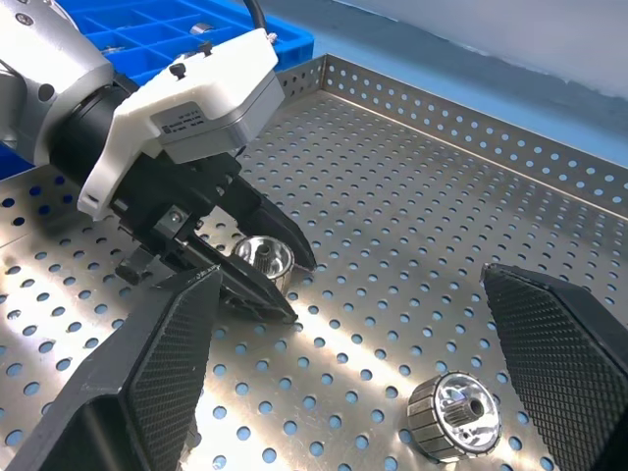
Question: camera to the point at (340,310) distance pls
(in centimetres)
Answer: 24.7 cm

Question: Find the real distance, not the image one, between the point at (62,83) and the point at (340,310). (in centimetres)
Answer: 18.8 cm

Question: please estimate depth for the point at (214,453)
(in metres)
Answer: 0.182 m

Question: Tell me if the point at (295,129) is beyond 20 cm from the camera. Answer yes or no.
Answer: yes

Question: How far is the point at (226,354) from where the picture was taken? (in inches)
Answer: 8.5 in

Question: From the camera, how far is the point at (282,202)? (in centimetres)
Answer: 31.3 cm

